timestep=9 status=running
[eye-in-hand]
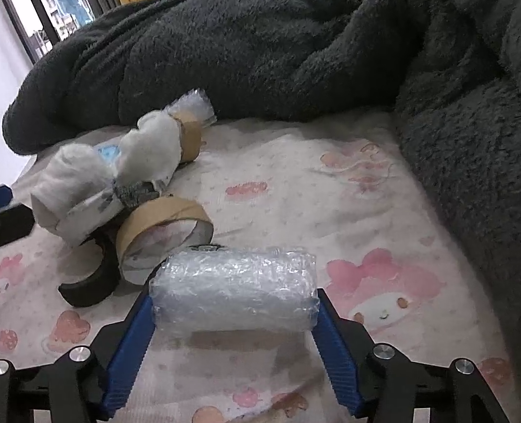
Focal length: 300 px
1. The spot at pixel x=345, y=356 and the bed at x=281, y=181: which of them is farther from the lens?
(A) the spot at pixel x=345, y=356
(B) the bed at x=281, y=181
(B)
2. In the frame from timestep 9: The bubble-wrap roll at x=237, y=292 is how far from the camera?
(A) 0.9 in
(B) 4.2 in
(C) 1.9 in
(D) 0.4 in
(B)
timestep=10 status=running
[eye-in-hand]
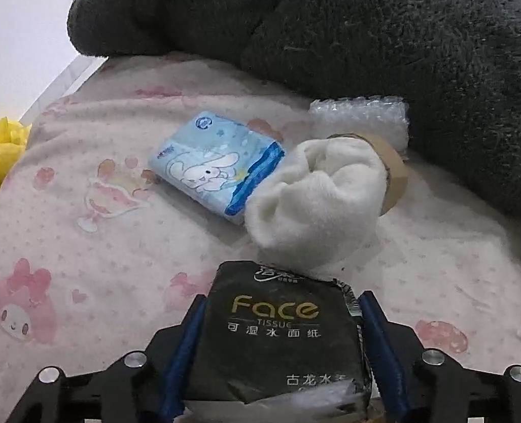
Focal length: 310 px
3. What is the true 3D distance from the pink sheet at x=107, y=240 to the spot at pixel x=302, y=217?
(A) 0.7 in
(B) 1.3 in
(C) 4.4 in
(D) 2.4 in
(C)
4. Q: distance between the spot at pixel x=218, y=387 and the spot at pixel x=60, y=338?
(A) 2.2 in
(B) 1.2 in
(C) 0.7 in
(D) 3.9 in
(D)
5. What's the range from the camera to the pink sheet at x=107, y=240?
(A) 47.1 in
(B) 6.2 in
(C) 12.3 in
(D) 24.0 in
(B)
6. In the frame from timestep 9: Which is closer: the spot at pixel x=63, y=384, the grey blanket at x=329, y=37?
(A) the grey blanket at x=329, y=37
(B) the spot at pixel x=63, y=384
(B)
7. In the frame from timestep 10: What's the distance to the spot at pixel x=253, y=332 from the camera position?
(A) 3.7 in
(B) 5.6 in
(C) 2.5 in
(A)
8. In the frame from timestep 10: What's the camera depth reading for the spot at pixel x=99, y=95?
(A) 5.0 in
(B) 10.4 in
(B)
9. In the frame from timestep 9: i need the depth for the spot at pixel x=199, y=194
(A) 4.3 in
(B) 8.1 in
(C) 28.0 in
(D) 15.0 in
(B)
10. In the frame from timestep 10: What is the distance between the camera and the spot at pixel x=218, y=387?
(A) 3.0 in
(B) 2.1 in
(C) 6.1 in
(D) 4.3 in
(A)
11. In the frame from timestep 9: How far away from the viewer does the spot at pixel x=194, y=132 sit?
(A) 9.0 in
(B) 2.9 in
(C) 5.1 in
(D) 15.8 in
(A)
